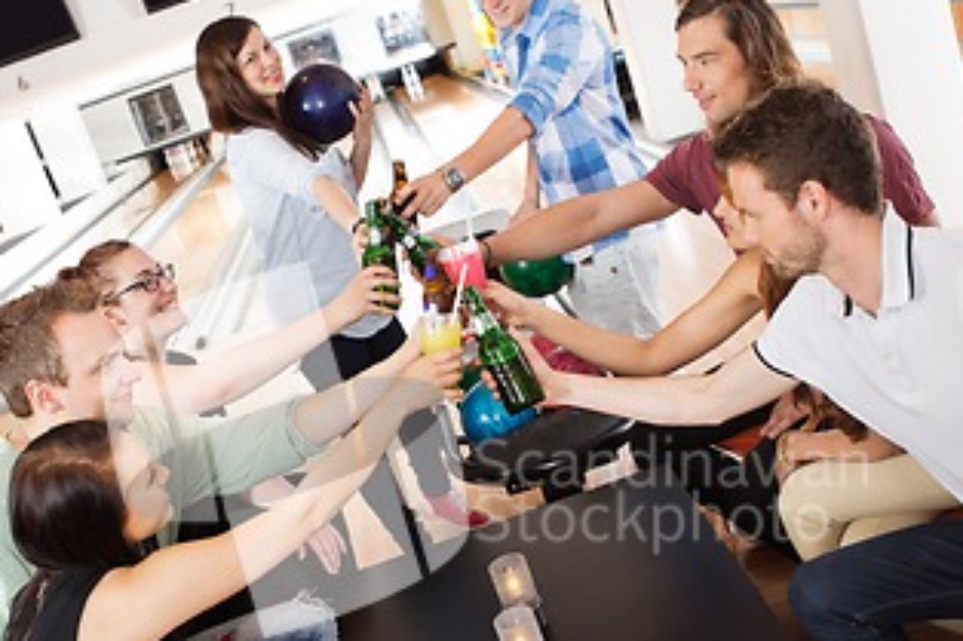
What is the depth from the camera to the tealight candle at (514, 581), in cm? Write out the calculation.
Opposite edges: (515, 552), (536, 610)
Physical span across the view ≈ 9.7 cm
Span in pixels = sqrt((536 - 515)^2 + (610 - 552)^2) = 62 px
Focal length ≈ 1290 px
Depth = focal length * physical span / span in pixels = 1290 * 9.7 / 62 = 201.8 cm
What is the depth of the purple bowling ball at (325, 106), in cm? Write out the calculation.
Opposite edges: (320, 62), (320, 150)
Physical span across the view ≈ 20.1 cm
Span in pixels = 150 - 62 = 88 px
Depth = focal length * physical span / span in pixels = 1290 * 20.1 / 88 = 294.6 cm
